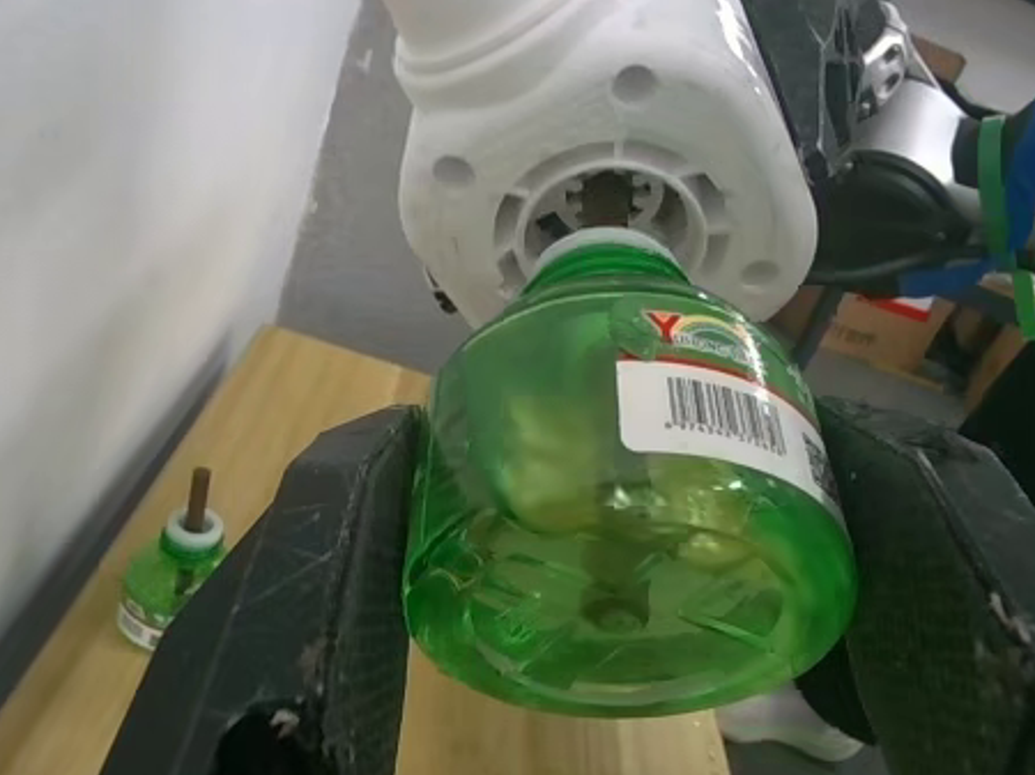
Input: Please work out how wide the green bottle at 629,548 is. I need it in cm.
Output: It's about 3.8 centimeters across.
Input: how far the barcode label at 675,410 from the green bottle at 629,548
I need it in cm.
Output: My estimate is 1.2 centimeters.
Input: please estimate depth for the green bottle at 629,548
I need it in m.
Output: Approximately 0.074 meters.
